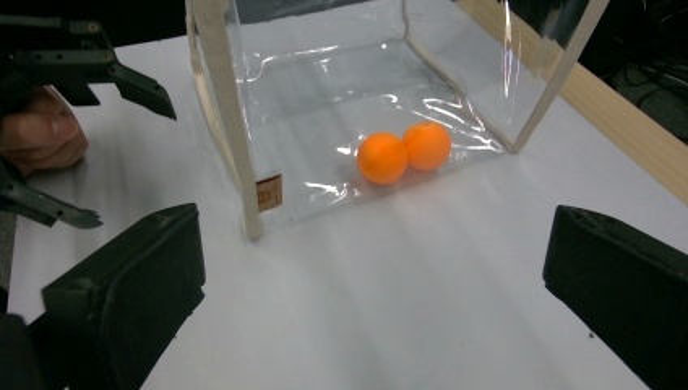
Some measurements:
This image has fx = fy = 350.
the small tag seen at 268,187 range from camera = 8.7 inches
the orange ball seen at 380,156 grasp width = 1.5 inches
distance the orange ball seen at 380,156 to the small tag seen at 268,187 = 3.6 inches
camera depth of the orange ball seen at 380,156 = 10.5 inches
